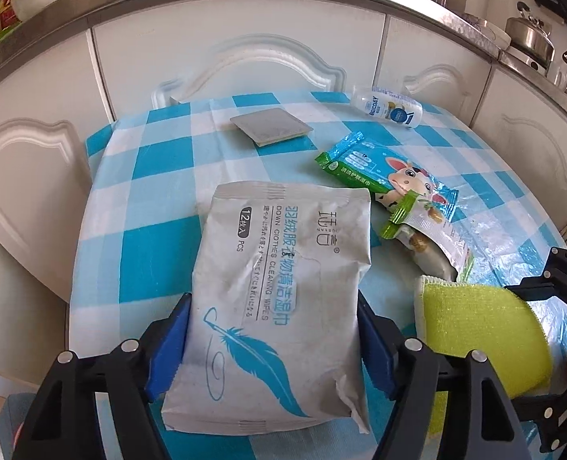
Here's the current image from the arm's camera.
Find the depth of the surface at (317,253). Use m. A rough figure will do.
0.12

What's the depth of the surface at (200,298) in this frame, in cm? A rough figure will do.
10

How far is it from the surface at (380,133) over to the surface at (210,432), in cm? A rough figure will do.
31

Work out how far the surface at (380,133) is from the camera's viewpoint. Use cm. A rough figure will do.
26

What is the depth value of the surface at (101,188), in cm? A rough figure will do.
17

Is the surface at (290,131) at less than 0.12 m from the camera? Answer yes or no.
no

